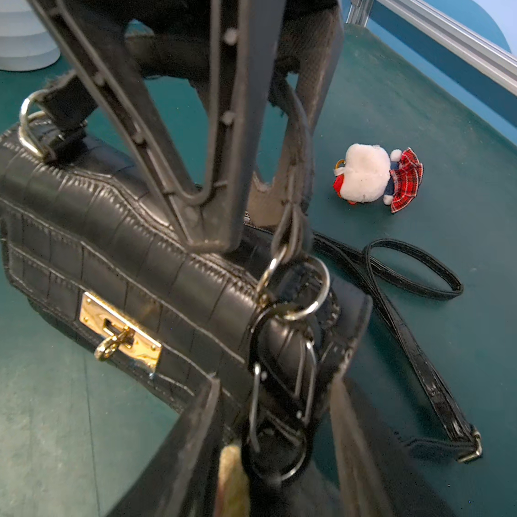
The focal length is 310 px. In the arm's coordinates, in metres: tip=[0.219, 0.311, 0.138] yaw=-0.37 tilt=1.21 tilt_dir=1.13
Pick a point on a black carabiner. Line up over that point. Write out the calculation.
Black carabiner: pixel (280, 409)
Spot straight below the gripper: (232, 469)
Gap right in the picture ≈ 0.007 m
Gap up in the picture ≈ 0.004 m
Picture right, in the arm's axes = (cos(yaw), sin(yaw)) = (cos(-0.37), sin(-0.37)) = (0.932, -0.362)
Picture up, in the arm's axes = (-sin(yaw), cos(yaw)) = (0.362, 0.932)
Move = gap right × picture right + gap up × picture up = 0.007 × (0.932, -0.362) + 0.004 × (0.362, 0.932) = (0.008, 0.001) m
New position = tip + move = (0.219, 0.311) + (0.008, 0.001) = (0.227, 0.312) m
Distance to move = √(0.008² + 0.001²) = 0.008 m
Lined up to begin with (within 0.02 m)? 0.008 < 0.02, so yes
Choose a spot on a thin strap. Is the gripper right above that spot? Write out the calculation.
Thin strap: pixel (402, 339)
Spot straight below the gripper: (232, 469)
Gap right in the picture ≈ 0.131 m
Gap up in the picture ≈ 0.083 m
Picture right, in the arm's axes = (cos(yaw), sin(yaw)) = (cos(-0.37), sin(-0.37)) = (0.932, -0.362)
Picture up, in the arm's axes = (-sin(yaw), cos(yaw)) = (0.362, 0.932)
Move = gap right × picture right + gap up × picture up = 0.131 × (0.932, -0.362) + 0.083 × (0.362, 0.932) = (0.152, 0.030) m
New position = tip + move = (0.219, 0.311) + (0.152, 0.030) = (0.371, 0.341) m
Distance to move = √(0.152² + 0.030²) = 0.155 m
Lined up (within 0.02 m)? 0.155 ≥ 0.02, so no
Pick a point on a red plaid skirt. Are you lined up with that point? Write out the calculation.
Red plaid skirt: pixel (406, 181)
Spot straight below the gripper: (232, 469)
Gap right in the picture ≈ 0.158 m
Gap up in the picture ≈ 0.229 m
Picture right, in the arm's axes = (cos(yaw), sin(yaw)) = (cos(-0.37), sin(-0.37)) = (0.932, -0.362)
Picture up, in the arm's axes = (-sin(yaw), cos(yaw)) = (0.362, 0.932)
Move = gap right × picture right + gap up × picture up = 0.158 × (0.932, -0.362) + 0.229 × (0.362, 0.932) = (0.230, 0.156) m
New position = tip + move = (0.219, 0.311) + (0.230, 0.156) = (0.449, 0.467) m
Distance to move = √(0.230² + 0.156²) = 0.278 m
Lined up (within 0.02 m)? 0.278 ≥ 0.02, so no
